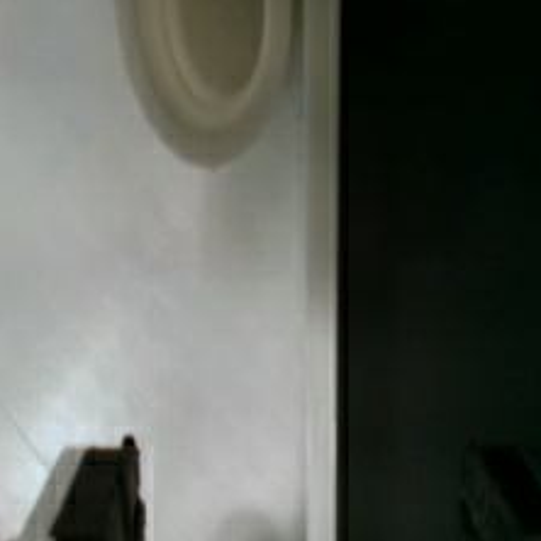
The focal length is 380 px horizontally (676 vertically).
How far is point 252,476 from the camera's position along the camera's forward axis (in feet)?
0.43

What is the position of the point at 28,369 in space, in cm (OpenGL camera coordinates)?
(-8.0, -1.8, -12.9)

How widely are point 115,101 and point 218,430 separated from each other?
2.58 inches

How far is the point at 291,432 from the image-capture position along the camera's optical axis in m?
0.13

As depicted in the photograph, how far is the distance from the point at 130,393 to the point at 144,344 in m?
0.01

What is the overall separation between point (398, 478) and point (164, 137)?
111 millimetres

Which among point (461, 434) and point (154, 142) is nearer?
point (154, 142)

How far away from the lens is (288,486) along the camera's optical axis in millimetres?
131

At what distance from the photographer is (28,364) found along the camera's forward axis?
0.420 feet

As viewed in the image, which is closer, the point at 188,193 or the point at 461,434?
the point at 188,193

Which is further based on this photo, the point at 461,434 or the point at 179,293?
the point at 461,434

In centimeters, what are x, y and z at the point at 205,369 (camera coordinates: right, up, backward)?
(-2.1, -1.8, -12.5)

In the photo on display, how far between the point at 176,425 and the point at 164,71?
64 millimetres

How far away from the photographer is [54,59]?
10.9 centimetres

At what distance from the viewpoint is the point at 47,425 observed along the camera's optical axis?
132 millimetres

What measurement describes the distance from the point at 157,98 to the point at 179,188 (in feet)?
0.05

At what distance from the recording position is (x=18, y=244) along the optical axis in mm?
121

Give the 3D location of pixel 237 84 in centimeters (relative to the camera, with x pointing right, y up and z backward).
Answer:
(-0.9, 3.0, -10.8)

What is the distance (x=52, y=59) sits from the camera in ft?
0.36

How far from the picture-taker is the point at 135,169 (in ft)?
0.37
